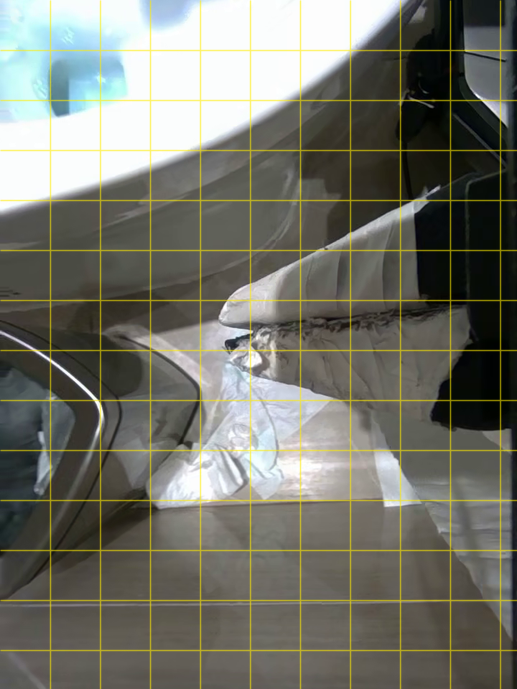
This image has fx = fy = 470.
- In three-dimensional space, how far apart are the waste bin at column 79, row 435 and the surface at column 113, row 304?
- That's roughly 37.3cm.
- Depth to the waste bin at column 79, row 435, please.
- It's about 41.0cm away.
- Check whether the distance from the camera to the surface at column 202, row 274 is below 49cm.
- no
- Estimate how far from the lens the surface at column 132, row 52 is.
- 47.9cm from the camera.
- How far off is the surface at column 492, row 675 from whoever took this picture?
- Estimated at 29.1cm.
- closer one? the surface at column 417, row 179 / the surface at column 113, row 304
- Closer: the surface at column 417, row 179
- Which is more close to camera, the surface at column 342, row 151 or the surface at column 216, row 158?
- The surface at column 216, row 158, by the look of it.
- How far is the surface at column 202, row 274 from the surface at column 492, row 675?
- I'd say 59.2cm.
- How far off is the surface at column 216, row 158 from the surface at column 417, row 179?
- Just about 41.8cm.
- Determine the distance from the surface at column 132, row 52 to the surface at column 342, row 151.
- Roughly 32.4cm in a straight line.
